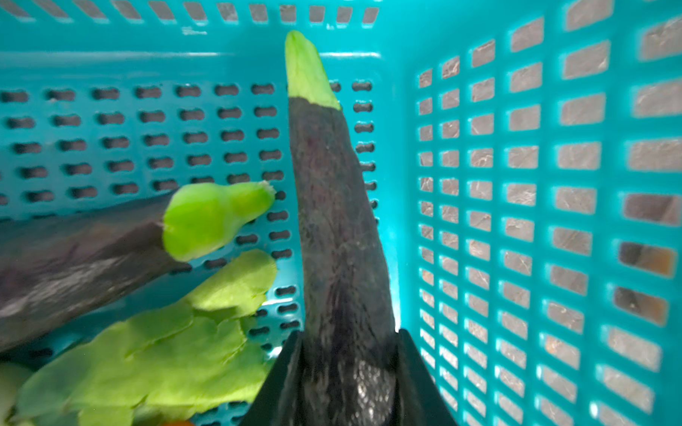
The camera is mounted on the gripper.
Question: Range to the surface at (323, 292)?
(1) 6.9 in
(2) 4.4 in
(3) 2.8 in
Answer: 3

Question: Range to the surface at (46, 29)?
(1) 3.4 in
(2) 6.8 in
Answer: 1

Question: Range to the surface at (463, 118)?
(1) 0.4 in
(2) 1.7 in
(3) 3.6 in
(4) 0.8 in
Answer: 3

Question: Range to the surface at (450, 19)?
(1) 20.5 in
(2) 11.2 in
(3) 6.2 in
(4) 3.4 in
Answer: 4

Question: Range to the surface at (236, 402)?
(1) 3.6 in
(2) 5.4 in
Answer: 2

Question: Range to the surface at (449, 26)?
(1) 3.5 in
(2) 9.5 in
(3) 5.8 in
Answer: 1

